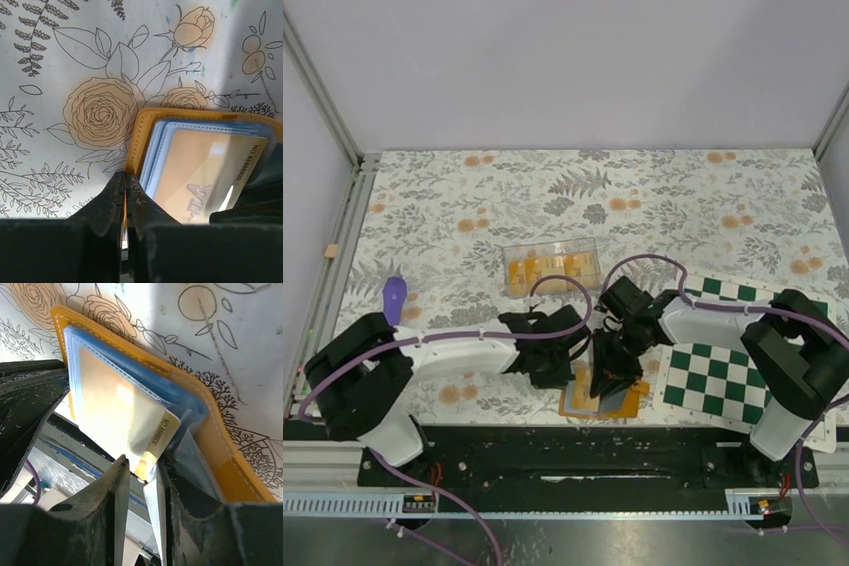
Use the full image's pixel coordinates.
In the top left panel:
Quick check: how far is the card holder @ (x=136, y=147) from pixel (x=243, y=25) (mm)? 77
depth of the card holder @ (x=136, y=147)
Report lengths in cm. 13.5
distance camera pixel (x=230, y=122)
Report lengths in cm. 13.8
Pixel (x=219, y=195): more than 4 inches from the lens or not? Yep
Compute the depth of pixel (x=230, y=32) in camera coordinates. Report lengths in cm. 11.9
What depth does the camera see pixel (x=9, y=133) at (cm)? 11.8
